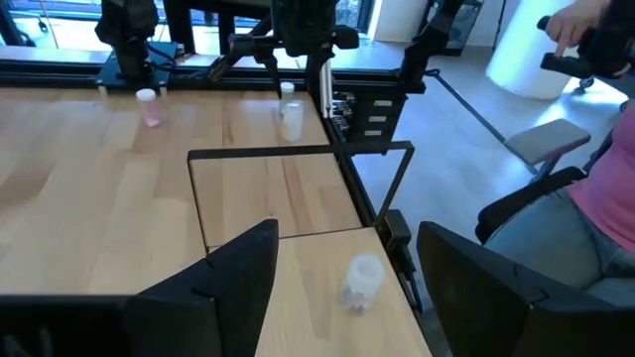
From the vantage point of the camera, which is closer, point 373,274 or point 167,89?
point 373,274

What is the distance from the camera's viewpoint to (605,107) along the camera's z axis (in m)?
2.741

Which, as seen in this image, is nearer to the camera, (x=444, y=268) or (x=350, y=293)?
(x=444, y=268)

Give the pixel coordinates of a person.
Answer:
(605, 178)

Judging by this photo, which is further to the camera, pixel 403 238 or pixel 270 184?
pixel 270 184

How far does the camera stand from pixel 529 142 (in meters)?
1.040

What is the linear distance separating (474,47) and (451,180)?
7.946ft

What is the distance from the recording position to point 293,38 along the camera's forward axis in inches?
16.66

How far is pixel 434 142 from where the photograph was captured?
2.009 meters

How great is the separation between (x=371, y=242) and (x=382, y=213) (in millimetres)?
38

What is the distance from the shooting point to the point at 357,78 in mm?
769

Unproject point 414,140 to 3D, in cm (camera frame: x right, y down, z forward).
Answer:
(58.4, -25.9, 199.9)

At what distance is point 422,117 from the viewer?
2212 mm

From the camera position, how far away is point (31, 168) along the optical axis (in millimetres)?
455

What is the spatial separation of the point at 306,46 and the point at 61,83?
504mm

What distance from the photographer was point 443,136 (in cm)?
207.2

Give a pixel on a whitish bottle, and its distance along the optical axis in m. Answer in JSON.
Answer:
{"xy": [362, 281], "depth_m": 0.283}

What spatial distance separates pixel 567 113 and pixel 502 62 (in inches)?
25.42

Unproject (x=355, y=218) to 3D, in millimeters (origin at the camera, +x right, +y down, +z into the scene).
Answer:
(52, 54, 474)
